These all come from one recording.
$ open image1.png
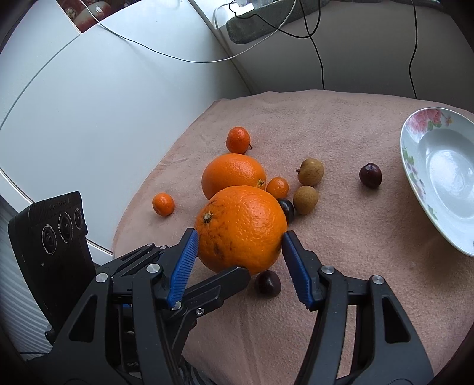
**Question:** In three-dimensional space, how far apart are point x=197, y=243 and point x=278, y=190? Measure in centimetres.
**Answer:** 10.3

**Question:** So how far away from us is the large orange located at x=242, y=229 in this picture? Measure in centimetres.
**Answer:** 10.9

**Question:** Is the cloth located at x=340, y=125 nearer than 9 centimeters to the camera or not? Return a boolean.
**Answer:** False

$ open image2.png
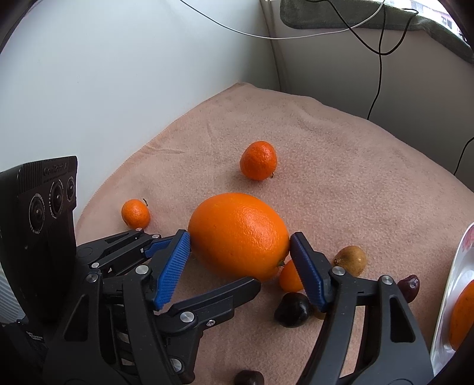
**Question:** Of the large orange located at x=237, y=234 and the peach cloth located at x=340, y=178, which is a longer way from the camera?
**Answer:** peach cloth

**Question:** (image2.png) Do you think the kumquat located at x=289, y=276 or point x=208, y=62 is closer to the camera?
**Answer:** kumquat located at x=289, y=276

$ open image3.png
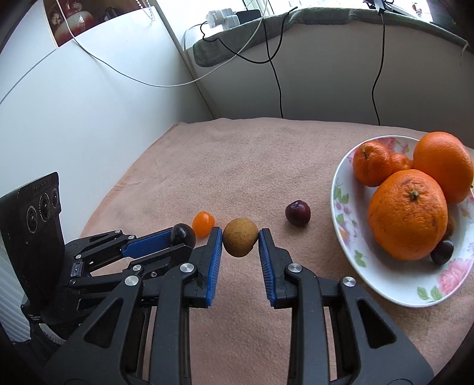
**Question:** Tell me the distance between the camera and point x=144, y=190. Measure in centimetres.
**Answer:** 31.3

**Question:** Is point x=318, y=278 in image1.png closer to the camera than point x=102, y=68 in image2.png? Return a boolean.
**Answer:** True

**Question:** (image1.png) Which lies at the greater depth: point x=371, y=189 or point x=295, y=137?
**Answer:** point x=295, y=137

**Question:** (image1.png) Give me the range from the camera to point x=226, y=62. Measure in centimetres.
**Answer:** 46.3

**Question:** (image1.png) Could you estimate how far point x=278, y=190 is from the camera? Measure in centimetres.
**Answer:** 18.5

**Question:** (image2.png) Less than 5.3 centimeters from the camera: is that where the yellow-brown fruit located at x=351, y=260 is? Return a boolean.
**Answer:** False

